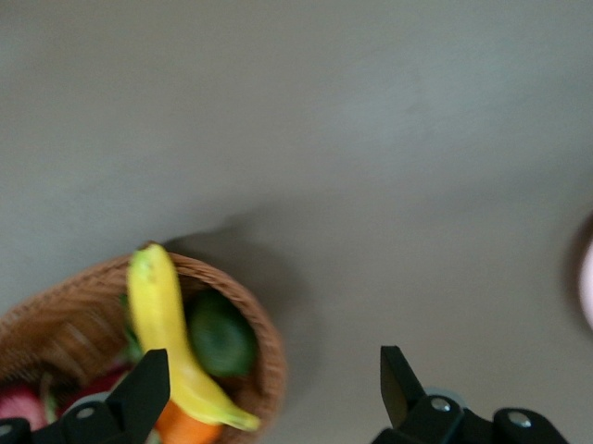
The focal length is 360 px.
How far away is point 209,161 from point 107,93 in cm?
13.1

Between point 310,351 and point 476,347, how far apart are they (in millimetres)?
190

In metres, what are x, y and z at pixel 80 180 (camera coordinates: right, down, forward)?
(-0.246, -0.048, 0.400)

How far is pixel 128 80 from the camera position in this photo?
0.379 meters

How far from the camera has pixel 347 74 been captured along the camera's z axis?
0.366m

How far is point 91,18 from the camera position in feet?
1.217

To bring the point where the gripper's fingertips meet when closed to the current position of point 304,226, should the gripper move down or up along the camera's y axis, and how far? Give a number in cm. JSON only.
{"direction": "up", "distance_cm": 5.7}

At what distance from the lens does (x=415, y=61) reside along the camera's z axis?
360mm

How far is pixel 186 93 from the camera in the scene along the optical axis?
1.239 ft

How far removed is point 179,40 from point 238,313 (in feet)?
0.942

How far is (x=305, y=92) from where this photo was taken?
14.61 inches

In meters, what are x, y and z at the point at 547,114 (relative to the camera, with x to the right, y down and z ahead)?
(0.253, -0.111, 0.361)

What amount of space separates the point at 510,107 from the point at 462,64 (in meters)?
0.066

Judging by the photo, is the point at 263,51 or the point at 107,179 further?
the point at 107,179

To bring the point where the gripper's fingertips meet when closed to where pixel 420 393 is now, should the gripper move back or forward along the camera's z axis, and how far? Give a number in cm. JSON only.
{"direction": "back", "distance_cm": 5.0}

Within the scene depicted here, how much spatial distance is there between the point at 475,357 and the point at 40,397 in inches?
19.08

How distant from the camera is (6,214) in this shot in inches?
16.24

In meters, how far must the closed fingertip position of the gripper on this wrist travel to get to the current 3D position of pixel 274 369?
0.216

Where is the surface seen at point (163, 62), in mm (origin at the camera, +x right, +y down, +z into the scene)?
(-142, -169, 374)

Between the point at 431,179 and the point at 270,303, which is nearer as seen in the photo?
the point at 431,179

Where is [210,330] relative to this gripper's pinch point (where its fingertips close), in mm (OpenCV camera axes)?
(-75, 45, 185)

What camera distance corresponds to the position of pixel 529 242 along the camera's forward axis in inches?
15.12

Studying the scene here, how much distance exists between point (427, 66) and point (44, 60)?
404mm

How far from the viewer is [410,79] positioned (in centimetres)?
36.3

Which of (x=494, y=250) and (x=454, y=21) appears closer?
(x=454, y=21)
